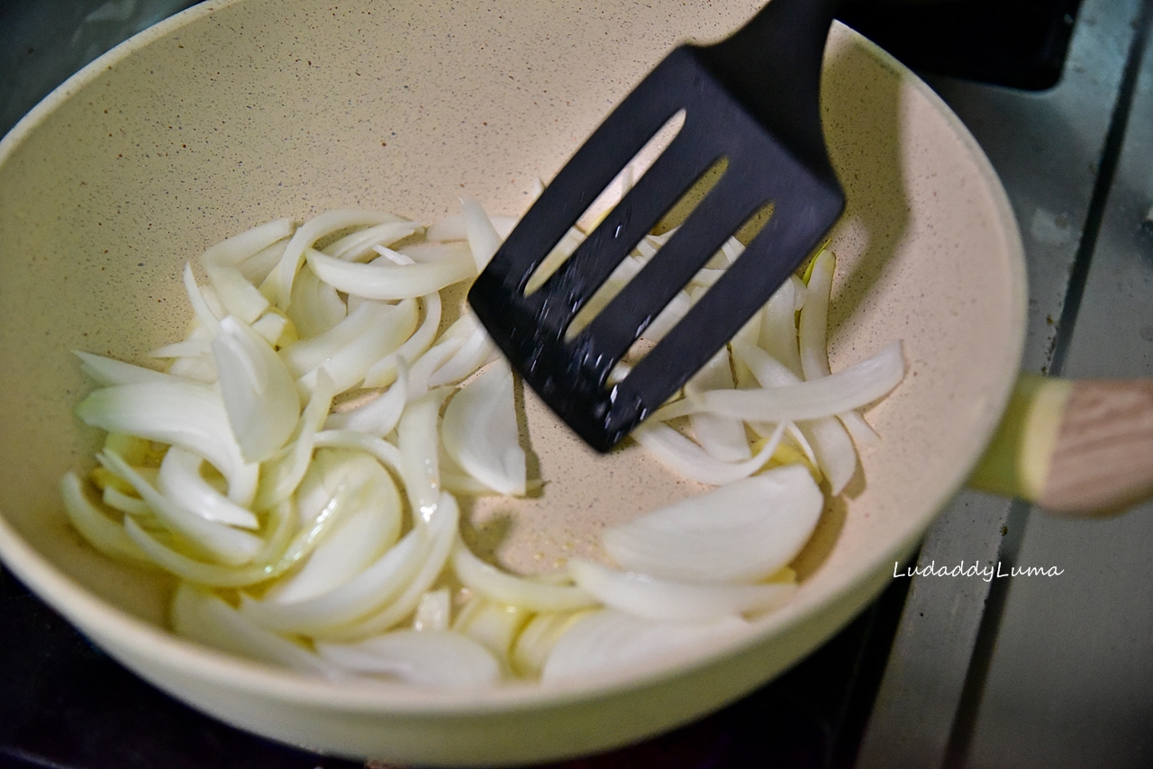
What depth does the camera see the white onion slice at pixel (x=675, y=595) at? No need to be exact. -> 352 mm
depth from camera for the point at (x=872, y=78)
No need to be exact. -> 433 mm
How far from the camera would you say the point at (x=549, y=317) is? No need to be exact. -> 426 mm
How far is the point at (x=343, y=141) from where the picture was taken? No need to be exact. -> 477 mm
Please report the distance between the lens and the point at (x=565, y=501). No need to be exact. -> 428 mm
